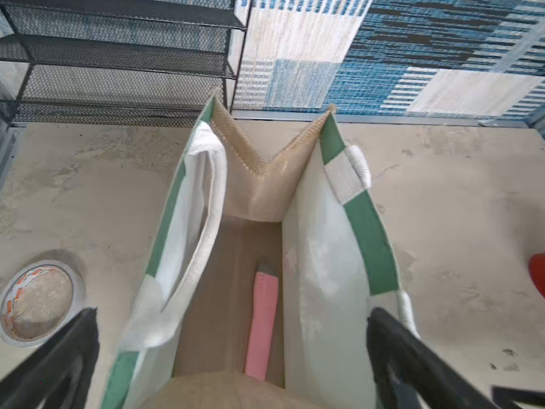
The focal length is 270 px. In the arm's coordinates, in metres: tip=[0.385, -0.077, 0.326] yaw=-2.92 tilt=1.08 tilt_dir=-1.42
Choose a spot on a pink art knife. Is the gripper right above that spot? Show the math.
Pink art knife: at (262, 329)
Where the gripper would land: (203, 353)
Gap right in the picture ≈ 0.074 m
Gap up in the picture ≈ 0.024 m
Picture right, in the arm's axes = (cos(yaw), sin(yaw)) = (cos(-2.92), sin(-2.92)) = (-0.976, -0.220)
Picture up, in the arm's axes = (-sin(yaw), cos(yaw)) = (0.220, -0.976)
Move = gap right × picture right + gap up × picture up = 0.074 × (-0.976, -0.220) + 0.024 × (0.220, -0.976) = (-0.067, -0.040) m
Target = tip + move = (0.385, -0.077) + (-0.067, -0.040) = (0.318, -0.117) m
Distance to move = √((-0.067)² + (-0.040)²) = 0.078 m
Lined up (within 0.02 m)? 0.078 ≥ 0.02, so no
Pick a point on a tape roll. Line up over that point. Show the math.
Tape roll: at (38, 300)
Where the gripper would land: (203, 353)
Gap right in the picture ≈ -0.214 m
Gap up in the picture ≈ 0.053 m
Picture right, in the arm's axes = (cos(yaw), sin(yaw)) = (cos(-2.92), sin(-2.92)) = (-0.976, -0.220)
Picture up, in the arm's axes = (-sin(yaw), cos(yaw)) = (0.220, -0.976)
Move = gap right × picture right + gap up × picture up = -0.214 × (-0.976, -0.220) + 0.053 × (0.220, -0.976) = (0.221, -0.005) m
Target = tip + move = (0.385, -0.077) + (0.221, -0.005) = (0.606, -0.082) m
Distance to move = √(0.221² + (-0.005)²) = 0.221 m
Already lined up (within 0.02 m)? 0.221 ≥ 0.02, so no
